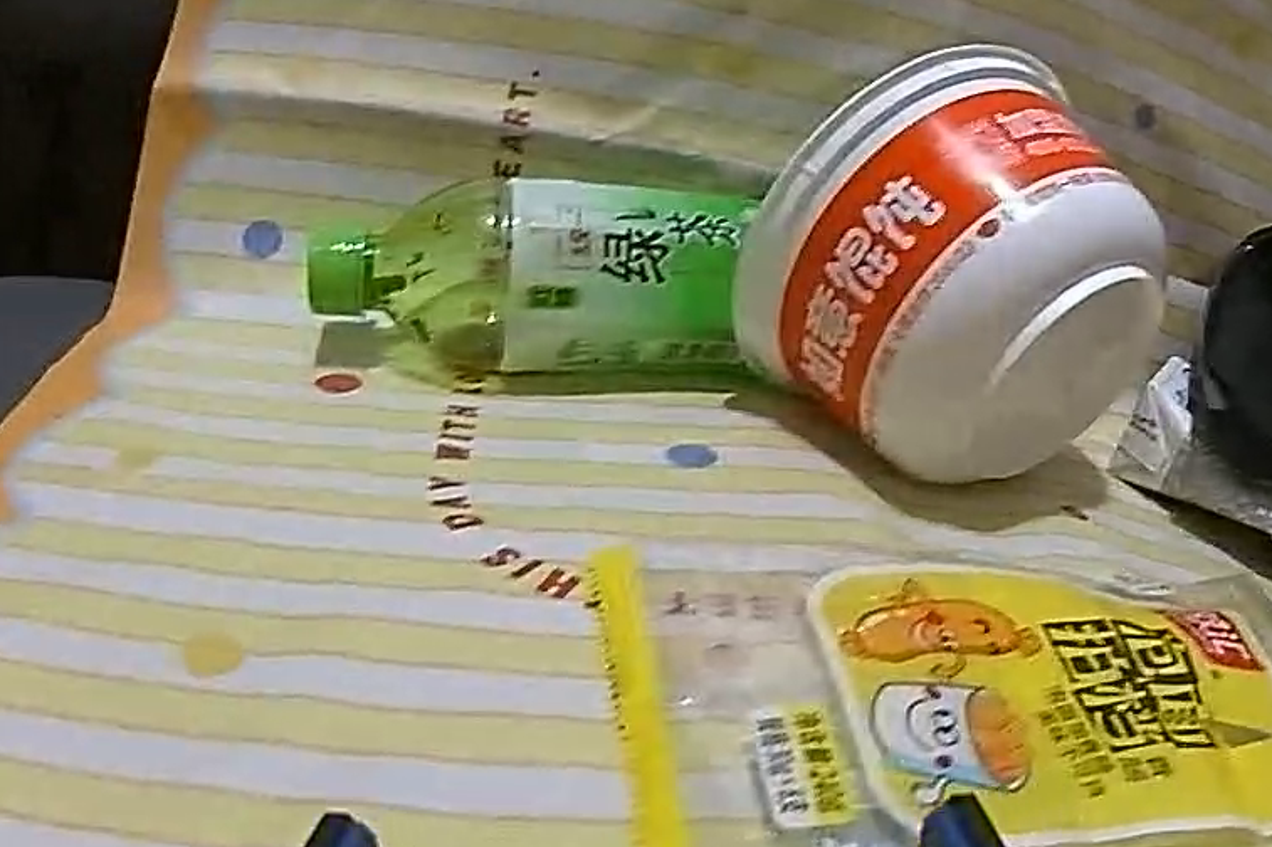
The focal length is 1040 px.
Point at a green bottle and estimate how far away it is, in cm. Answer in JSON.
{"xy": [503, 273], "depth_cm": 30.8}
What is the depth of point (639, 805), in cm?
19.4
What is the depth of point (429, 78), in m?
0.35
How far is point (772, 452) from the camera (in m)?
0.31
